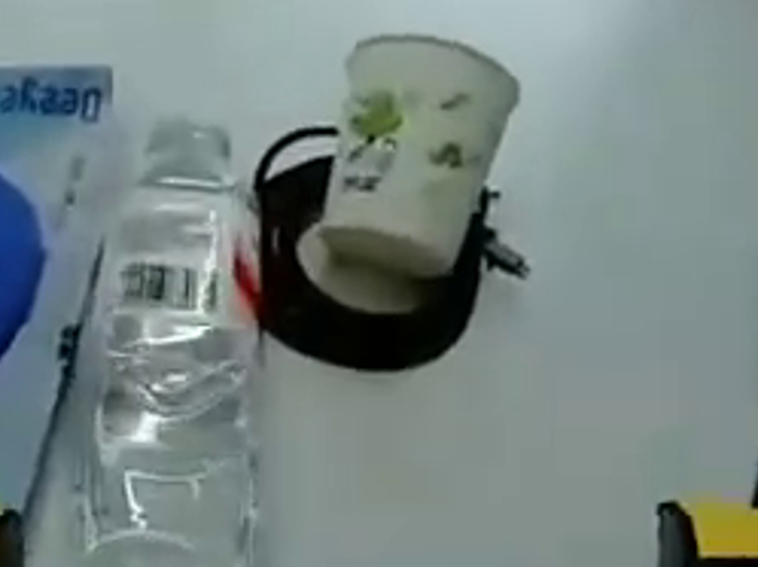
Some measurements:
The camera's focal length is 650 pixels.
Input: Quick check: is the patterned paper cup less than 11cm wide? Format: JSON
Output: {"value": true}
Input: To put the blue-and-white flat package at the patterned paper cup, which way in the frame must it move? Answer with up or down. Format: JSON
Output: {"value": "up"}
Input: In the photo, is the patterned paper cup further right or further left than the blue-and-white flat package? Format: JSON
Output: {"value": "right"}
